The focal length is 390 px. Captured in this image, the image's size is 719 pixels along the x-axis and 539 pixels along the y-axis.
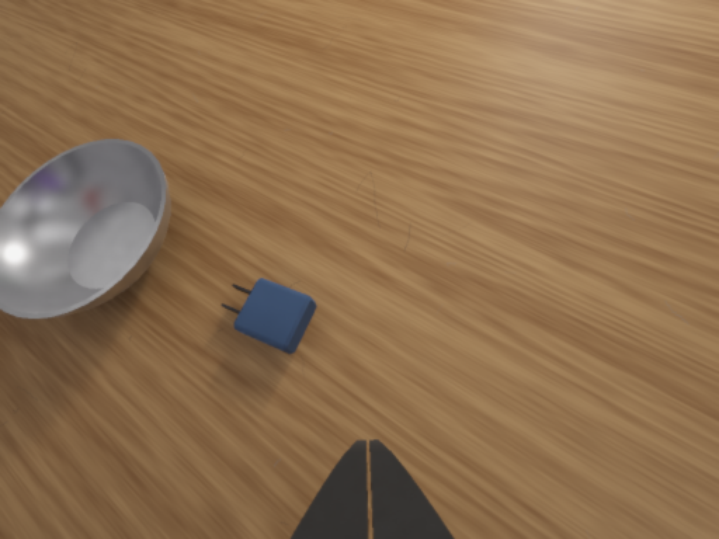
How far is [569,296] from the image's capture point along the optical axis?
200 mm

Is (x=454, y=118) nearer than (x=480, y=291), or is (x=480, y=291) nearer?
(x=480, y=291)

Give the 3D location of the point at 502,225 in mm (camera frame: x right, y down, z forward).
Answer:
(81, -25, 223)

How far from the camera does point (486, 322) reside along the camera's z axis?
203mm

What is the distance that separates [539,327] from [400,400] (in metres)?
0.078

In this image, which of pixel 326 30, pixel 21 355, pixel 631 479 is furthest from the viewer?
pixel 326 30

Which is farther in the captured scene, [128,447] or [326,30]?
[326,30]

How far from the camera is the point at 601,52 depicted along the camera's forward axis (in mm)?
258

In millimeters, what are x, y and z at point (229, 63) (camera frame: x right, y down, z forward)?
(-108, -170, 327)

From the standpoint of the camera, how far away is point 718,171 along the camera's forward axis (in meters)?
0.211

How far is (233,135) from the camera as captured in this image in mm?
292

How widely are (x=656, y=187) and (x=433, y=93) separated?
146 millimetres

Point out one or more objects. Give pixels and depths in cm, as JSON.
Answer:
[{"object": "bowl", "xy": [82, 229], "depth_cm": 27.9}, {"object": "charger", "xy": [274, 315], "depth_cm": 21.1}]

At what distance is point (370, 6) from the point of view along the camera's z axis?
32.1 cm

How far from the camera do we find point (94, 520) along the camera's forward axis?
20.2cm

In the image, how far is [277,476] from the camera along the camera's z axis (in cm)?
19.3

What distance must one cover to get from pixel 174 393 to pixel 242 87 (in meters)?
0.232

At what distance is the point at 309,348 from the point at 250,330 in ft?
0.108
